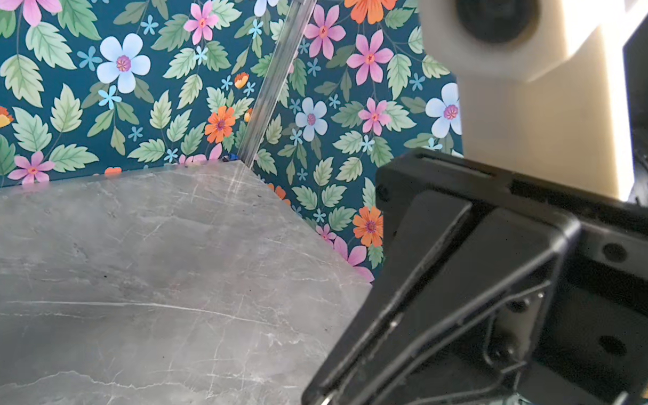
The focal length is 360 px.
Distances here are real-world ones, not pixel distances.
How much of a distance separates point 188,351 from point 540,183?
445 millimetres

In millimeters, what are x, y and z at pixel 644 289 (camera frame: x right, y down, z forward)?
(88, 23, 103)

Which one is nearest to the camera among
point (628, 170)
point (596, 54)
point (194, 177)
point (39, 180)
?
point (596, 54)

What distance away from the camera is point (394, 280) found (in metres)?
0.109

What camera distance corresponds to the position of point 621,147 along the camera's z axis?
0.102 meters

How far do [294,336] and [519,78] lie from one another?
1.703 ft

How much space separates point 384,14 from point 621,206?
2.312ft

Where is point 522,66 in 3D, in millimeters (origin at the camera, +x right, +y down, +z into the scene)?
(44, -28, 86)

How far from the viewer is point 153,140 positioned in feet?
2.286

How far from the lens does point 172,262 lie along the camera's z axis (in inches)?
21.30

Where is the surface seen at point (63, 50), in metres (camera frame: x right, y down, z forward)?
(-0.365, -0.196, 0.499)

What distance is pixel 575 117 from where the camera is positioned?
101 mm

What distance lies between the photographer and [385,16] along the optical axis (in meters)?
0.727

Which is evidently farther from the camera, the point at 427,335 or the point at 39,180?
the point at 39,180

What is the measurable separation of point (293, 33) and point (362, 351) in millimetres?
813

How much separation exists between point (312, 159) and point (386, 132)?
0.189 m

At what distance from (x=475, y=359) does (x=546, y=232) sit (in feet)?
0.155

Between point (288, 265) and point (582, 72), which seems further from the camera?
point (288, 265)

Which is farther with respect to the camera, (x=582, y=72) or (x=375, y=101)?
(x=375, y=101)

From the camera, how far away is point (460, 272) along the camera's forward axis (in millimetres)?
103

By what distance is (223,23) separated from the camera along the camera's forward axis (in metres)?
0.685

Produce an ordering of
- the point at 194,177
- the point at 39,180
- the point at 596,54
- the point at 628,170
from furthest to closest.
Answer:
the point at 194,177
the point at 39,180
the point at 628,170
the point at 596,54

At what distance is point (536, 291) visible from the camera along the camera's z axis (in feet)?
0.342
